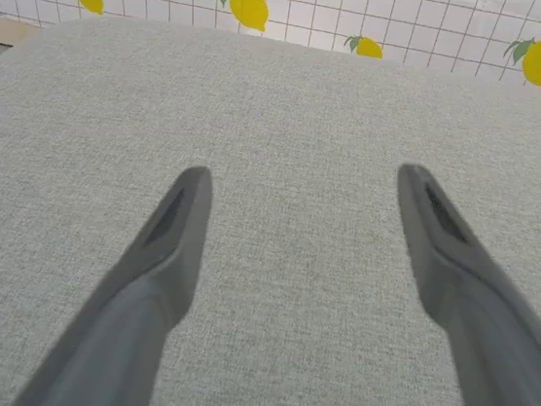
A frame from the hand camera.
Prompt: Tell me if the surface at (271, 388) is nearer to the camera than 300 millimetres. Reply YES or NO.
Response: YES.

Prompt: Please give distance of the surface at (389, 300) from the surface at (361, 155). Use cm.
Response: Approximately 11.0 centimetres.

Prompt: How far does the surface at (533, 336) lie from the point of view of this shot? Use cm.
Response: Approximately 6.8 centimetres.

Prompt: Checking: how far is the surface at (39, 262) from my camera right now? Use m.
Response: Approximately 0.234 metres.

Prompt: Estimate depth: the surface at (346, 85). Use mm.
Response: Approximately 384 millimetres.

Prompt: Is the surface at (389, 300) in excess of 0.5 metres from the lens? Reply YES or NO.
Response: NO.

